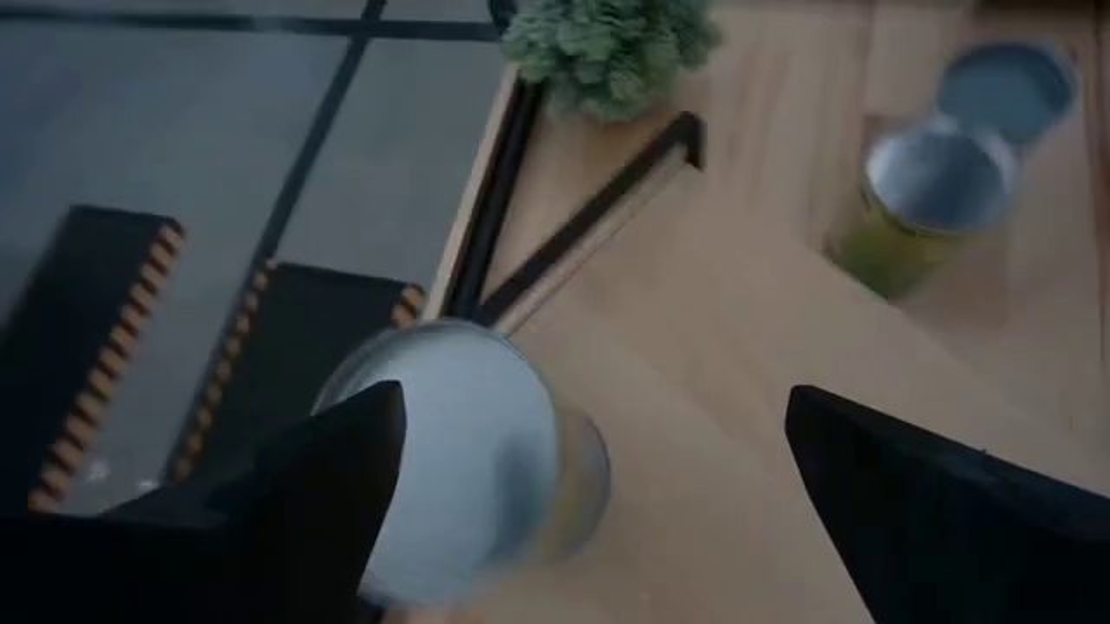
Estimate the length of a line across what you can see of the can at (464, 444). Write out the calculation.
Physical size ≈ 6.4 cm
Edges: (436, 322), (495, 575)
Size in pixels = √((495 - 436)² + (575 - 322)²) = 260 px
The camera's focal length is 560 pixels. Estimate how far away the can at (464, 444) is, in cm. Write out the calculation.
Depth = focal length × physical size / size in pixels = 560 × 6.4 / 260 = 13.8 cm
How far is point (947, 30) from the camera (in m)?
0.411
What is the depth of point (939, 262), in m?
0.305
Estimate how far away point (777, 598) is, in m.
0.195
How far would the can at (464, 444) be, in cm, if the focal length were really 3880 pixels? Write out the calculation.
Depth = focal length × physical size / size in pixels = 3880 × 6.4 / 260 = 95.5 cm
